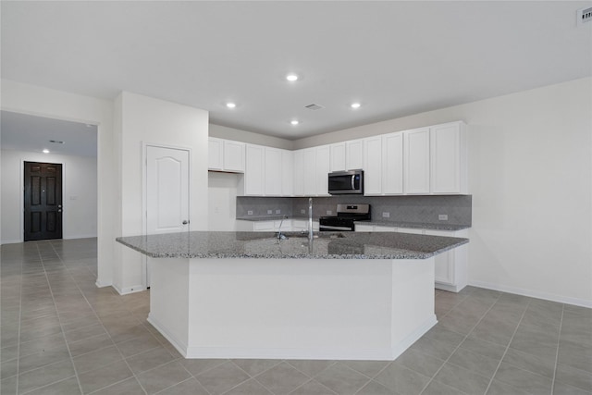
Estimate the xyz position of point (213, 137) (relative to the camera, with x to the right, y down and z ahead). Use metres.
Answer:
(-1.48, -1.08, 5.20)

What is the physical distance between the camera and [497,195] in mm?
3871

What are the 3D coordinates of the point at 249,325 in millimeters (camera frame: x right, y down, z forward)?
(-355, 971, 2211)

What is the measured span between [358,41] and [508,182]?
2816mm

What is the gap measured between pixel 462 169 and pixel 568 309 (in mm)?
1928

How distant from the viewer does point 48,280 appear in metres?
4.31

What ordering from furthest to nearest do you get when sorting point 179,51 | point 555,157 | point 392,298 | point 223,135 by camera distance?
1. point 223,135
2. point 555,157
3. point 179,51
4. point 392,298

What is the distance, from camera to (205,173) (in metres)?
4.50

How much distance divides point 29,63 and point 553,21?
479cm

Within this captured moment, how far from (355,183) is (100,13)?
387 cm

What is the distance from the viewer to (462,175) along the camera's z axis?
395 centimetres

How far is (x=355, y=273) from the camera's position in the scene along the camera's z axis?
217 centimetres

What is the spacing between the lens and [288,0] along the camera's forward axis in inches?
79.7

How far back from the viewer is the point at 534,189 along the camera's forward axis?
11.8ft

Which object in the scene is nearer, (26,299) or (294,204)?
(26,299)

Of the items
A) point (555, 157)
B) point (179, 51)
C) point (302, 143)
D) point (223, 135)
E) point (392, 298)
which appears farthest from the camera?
point (302, 143)

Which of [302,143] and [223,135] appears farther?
[302,143]

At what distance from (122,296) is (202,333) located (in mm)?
2055

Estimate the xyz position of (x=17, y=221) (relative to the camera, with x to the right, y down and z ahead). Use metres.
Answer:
(-7.57, 0.65, 7.88)

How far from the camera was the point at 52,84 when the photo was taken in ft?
11.5

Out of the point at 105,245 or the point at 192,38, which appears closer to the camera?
the point at 192,38

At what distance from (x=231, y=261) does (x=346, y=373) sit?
1.13m

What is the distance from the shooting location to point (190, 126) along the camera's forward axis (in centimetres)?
432
